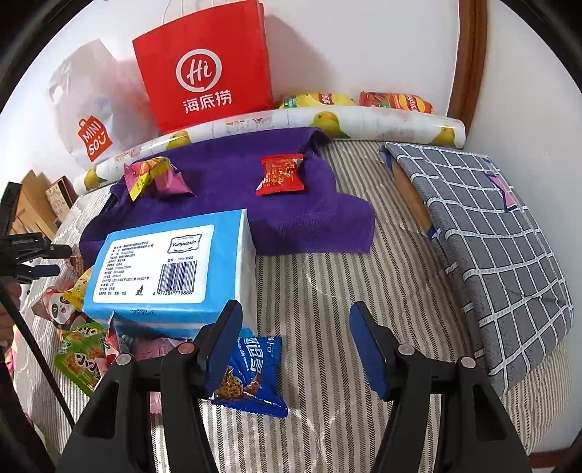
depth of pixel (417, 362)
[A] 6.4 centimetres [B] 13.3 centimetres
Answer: A
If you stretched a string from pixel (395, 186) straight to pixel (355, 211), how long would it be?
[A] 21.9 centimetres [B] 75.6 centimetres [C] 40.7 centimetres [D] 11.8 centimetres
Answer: D
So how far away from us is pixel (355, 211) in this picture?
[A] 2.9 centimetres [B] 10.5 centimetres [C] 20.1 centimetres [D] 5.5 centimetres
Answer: C
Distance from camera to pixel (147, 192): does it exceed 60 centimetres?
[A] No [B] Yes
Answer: A
